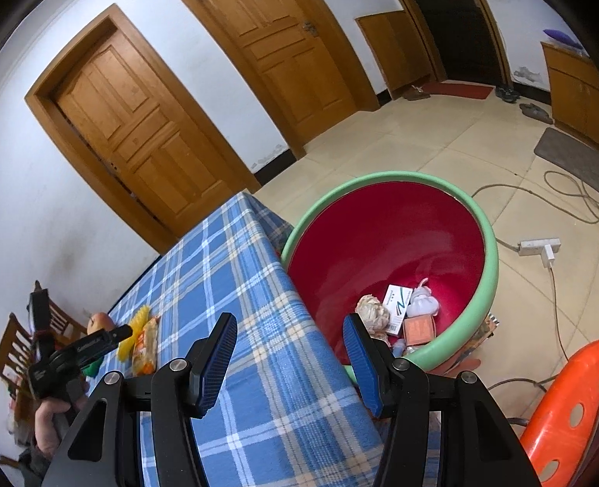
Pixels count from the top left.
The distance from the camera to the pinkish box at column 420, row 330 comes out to 31.7 cm.
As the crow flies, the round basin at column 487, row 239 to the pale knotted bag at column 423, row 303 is 22.0 cm.
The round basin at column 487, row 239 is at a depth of 15.1 cm.
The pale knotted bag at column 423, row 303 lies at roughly 34.2 cm from the camera.
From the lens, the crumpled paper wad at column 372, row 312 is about 35.8 cm away.
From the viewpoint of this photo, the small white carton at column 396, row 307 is 38.7 cm away.
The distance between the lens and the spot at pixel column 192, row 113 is 134.4 cm.
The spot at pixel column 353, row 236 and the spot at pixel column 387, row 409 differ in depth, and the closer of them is the spot at pixel column 387, row 409.
